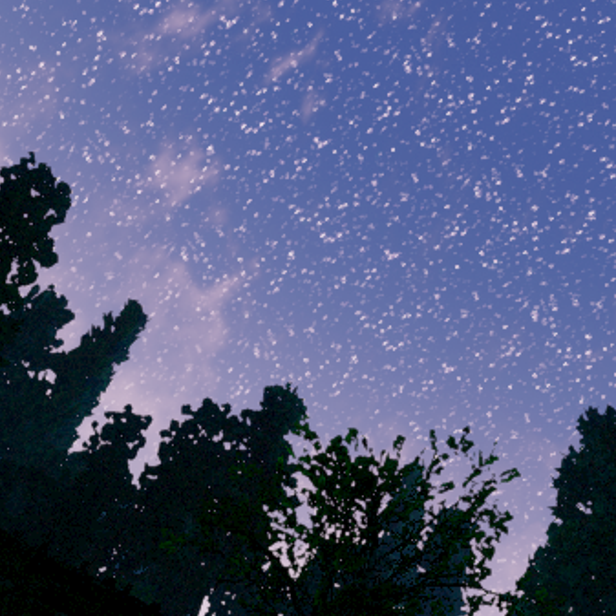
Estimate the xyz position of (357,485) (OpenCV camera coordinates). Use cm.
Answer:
(180, 636, 2011)

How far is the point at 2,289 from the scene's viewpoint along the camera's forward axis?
234ft

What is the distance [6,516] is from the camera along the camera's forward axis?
74235 millimetres

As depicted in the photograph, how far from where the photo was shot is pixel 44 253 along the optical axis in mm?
78478

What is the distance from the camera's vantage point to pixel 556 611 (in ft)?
65.9

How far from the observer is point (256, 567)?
825 inches

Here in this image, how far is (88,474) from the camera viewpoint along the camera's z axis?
3059 inches

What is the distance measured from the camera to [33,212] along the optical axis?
8010 centimetres

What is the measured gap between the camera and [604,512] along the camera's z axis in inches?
2813

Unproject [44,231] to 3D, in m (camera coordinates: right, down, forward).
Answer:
(-34.37, -9.53, 81.42)

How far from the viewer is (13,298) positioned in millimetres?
74803
